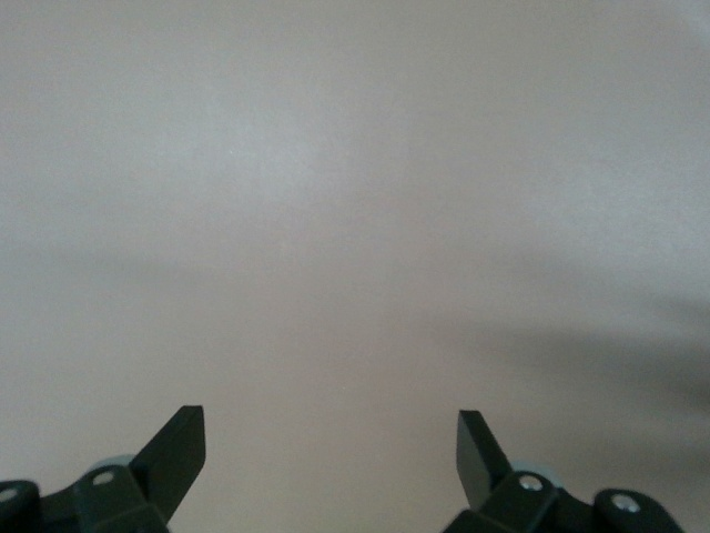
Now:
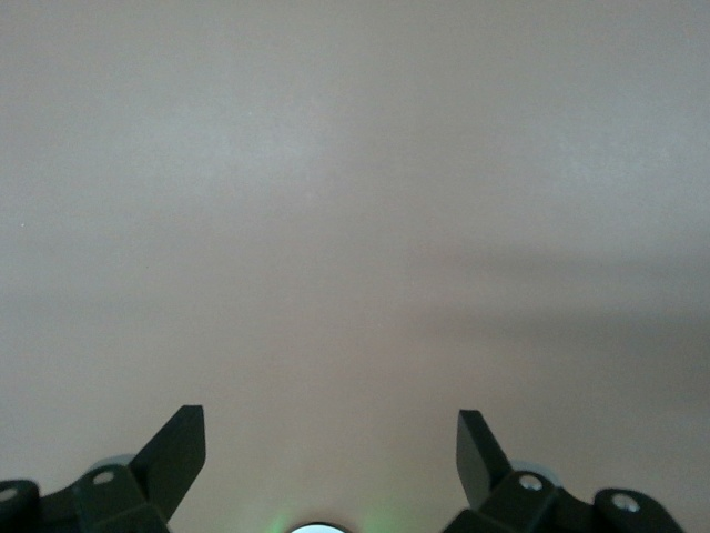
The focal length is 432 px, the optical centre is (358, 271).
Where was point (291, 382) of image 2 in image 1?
[247, 435]
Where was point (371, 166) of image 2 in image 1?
[353, 222]
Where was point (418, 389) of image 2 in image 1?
[380, 460]
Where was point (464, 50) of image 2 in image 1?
[465, 113]
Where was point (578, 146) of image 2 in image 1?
[577, 227]
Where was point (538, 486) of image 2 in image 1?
on the gripper
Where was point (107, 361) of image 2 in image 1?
[59, 388]
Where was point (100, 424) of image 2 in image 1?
[45, 452]
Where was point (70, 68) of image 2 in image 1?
[52, 84]
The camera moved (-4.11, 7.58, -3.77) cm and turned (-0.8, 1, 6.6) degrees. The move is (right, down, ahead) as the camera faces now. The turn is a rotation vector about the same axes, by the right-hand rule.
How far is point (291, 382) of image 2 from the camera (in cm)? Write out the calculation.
In image 1: (247, 435)
Lens distortion: small
Corrected for the turn = (247, 435) rotated by (0.8, -1, -6.6) degrees = (259, 441)
Parallax in y = 441 - 382 = 59 px
Pixels from centre = 441 - 271 = 170 px
Depth = (focal length × move down - pixels from centre × move ahead) / parallax = (432 × 7.58 - 170 × (-3.77)) / 59 = (3274.56 - (-640.9)) / 59 = 3915.46 / 59 = 66.4 cm
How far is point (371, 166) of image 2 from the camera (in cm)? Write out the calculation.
In image 1: (353, 222)
Lens distortion: small
Corrected for the turn = (353, 222) rotated by (0.8, -1, -6.6) degrees = (339, 217)
Parallax in y = 217 - 166 = 51 px
Pixels from centre = 217 - 271 = -54 px
Depth = (focal length × move down - pixels from centre × move ahead) / parallax = (432 × 7.58 - (-54) × (-3.77)) / 51 = (3274.56 - 203.58) / 51 = 3070.98 / 51 = 60.2 cm
